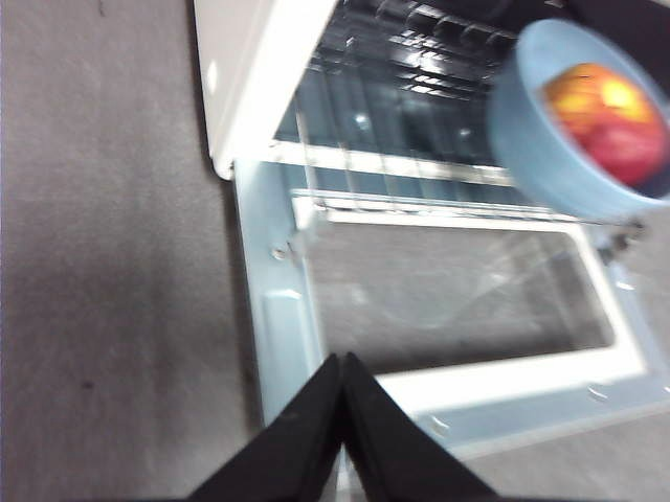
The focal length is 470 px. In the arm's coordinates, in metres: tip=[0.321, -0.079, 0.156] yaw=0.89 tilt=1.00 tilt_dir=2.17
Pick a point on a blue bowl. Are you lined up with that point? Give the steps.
Blue bowl: at (552, 172)
Spot straight below the gripper: (232, 458)
Offset right in the image ~ 0.122 m
Offset up in the image ~ 0.123 m
Image right, in the arm's axes = (cos(yaw), sin(yaw)) = (cos(0.89), sin(0.89)) = (0.629, 0.777)
Image up, in the arm's axes = (-sin(yaw), cos(yaw)) = (-0.777, 0.629)
Move = offset right * image right + offset up * image up = 0.122 * (0.629, 0.777) + 0.123 * (-0.777, 0.629) = (-0.019, 0.172) m
New position = tip + move = (0.321, -0.079) + (-0.019, 0.172) = (0.302, 0.093) m
Length of the move = sqrt((-0.019)**2 + 0.172**2) = 0.173 m
Lined up (within 0.02 m)? 0.173 >= 0.02, so no
